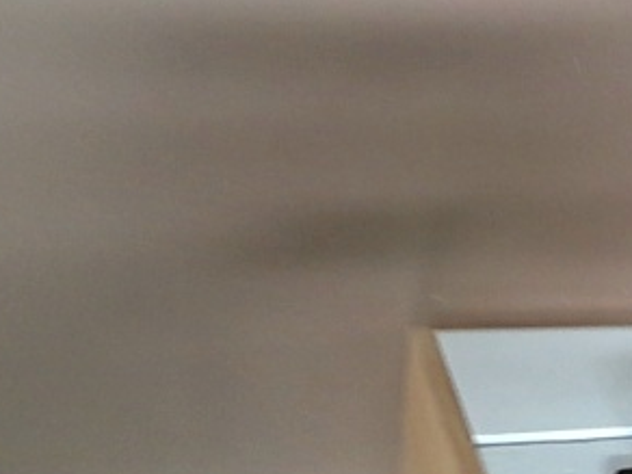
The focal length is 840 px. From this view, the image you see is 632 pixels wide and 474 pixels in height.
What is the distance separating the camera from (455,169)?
45.3 cm

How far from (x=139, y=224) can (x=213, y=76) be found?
8.7cm

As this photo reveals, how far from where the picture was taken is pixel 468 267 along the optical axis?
0.48m

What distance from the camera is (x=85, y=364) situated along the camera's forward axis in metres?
0.48

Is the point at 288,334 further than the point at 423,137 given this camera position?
Yes

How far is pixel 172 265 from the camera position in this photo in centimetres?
46.5

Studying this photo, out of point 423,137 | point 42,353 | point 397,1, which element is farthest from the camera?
point 42,353

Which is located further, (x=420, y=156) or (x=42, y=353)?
(x=42, y=353)

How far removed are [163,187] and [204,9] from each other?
9.3 cm

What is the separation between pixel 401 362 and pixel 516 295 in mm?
79

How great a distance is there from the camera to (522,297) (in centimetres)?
48.8

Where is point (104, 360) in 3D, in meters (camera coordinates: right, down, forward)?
(-0.112, 0.067, 0.485)

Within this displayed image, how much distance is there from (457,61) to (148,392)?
0.827 feet

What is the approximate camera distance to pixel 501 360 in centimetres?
45.6

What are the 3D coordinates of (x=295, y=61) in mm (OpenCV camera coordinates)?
(-9, -88, 424)

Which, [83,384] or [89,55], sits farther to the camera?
[83,384]

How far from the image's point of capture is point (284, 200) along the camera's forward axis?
0.45m

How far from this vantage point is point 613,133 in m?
0.45

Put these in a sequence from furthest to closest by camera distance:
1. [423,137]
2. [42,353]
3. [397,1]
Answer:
[42,353] → [423,137] → [397,1]

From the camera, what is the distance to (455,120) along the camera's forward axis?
0.44m

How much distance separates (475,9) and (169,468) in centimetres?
31.6

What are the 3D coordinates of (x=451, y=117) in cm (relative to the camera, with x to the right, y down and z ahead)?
(7.2, -6.4, 44.1)

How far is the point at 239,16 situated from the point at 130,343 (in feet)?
0.62
